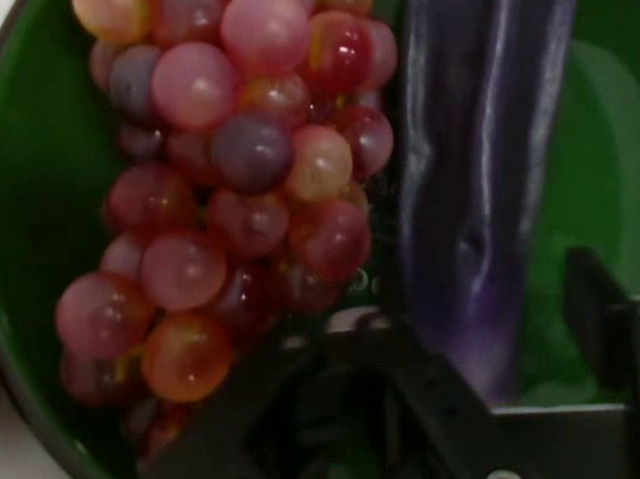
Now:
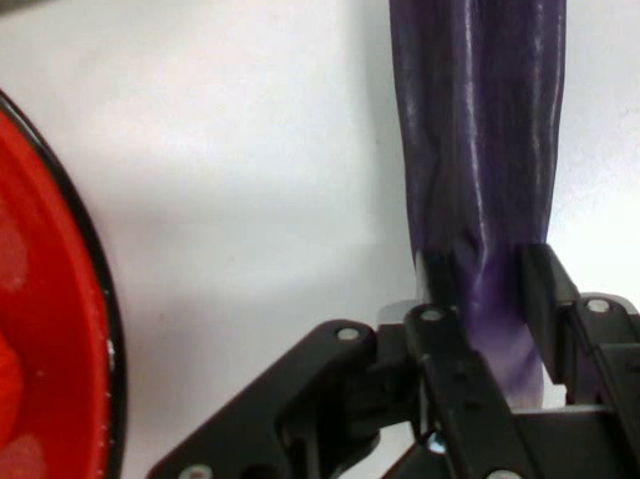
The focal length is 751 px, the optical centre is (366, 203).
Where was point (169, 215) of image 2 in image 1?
out of view
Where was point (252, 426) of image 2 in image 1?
on the gripper
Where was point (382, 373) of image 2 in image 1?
moved
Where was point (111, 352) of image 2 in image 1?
out of view
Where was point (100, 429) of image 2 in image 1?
out of view
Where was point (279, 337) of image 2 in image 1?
out of view
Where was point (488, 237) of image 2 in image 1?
moved
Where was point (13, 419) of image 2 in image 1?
out of view
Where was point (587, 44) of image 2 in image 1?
out of view
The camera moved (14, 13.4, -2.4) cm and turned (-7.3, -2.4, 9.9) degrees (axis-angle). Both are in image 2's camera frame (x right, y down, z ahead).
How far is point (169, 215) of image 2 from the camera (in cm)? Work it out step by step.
Same point in image 1: out of view, so can't triangulate
Depth by eye ≈ 23.6 cm
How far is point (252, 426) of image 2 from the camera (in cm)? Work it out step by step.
Same point in image 1: it moves with the camera, so can't triangulate
Depth by eye ≈ 11.7 cm
